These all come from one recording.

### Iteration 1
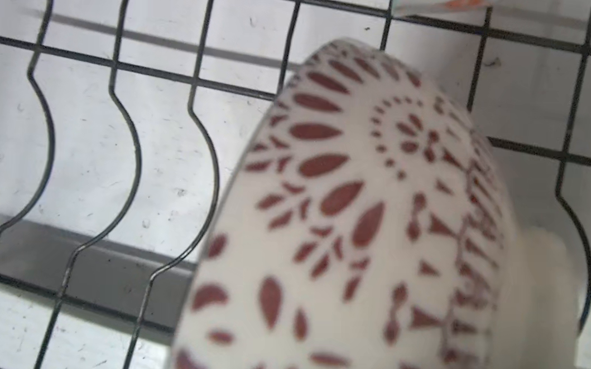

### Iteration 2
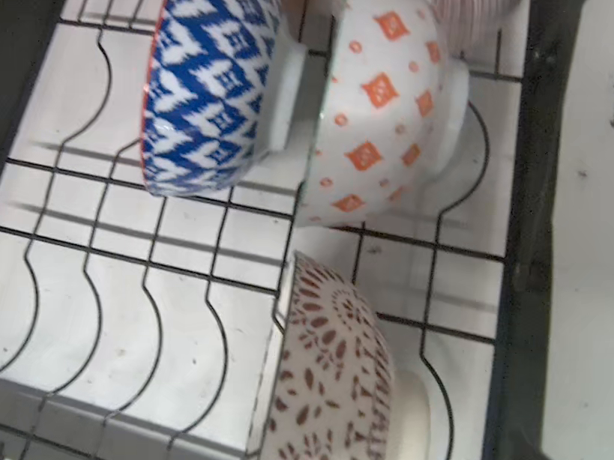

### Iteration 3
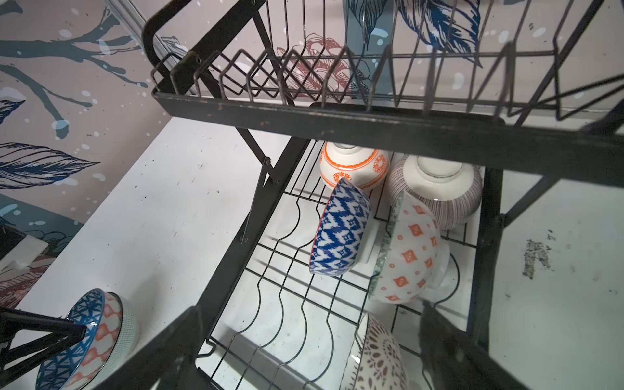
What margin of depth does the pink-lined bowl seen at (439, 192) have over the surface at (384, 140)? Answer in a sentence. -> Along the optical axis, the pink-lined bowl seen at (439, 192) is offset behind the surface at (384, 140) by 15.3 cm.
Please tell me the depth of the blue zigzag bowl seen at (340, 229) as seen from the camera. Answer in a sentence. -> Seen from the camera, the blue zigzag bowl seen at (340, 229) lies at a depth of 21.9 cm.
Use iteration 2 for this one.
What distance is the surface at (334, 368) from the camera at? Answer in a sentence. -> The z-distance from the camera to the surface at (334, 368) is 16.4 cm.
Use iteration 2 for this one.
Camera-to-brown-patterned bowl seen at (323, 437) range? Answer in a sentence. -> The distance from the camera to the brown-patterned bowl seen at (323, 437) is 15.6 cm.
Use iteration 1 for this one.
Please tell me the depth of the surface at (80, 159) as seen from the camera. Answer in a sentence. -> Looking through the camera, the surface at (80, 159) is about 19.9 cm away.
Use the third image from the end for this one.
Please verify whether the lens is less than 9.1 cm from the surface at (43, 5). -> No
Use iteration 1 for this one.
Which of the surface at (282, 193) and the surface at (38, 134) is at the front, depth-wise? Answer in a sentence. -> Between the surface at (282, 193) and the surface at (38, 134), the lens is nearest to the surface at (282, 193).
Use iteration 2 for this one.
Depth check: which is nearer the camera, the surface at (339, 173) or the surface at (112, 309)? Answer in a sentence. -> Between the surface at (112, 309) and the surface at (339, 173), the nearer to the camera turns out to be the surface at (339, 173).
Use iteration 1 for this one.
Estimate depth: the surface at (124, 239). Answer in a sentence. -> The surface at (124, 239) has a depth from the camera of 19.2 cm.
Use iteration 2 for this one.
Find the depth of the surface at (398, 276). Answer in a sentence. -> Relative to the camera, the surface at (398, 276) sits at a depth of 27.4 cm.
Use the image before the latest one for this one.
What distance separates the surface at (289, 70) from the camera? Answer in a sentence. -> In camera coordinates, the surface at (289, 70) has a depth of 21.2 cm.
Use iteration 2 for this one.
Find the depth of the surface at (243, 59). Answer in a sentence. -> Looking through the camera, the surface at (243, 59) is about 19.1 cm away.
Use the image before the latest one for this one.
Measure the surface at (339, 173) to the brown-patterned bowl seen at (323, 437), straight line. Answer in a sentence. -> The estimated distance from the brown-patterned bowl seen at (323, 437) to the surface at (339, 173) is 8.2 cm.
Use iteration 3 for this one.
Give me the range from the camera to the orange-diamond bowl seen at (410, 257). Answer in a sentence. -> The range from the camera to the orange-diamond bowl seen at (410, 257) is 18.7 cm.
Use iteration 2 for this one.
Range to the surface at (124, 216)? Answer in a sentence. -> The camera is separated from the surface at (124, 216) by 28.5 cm.
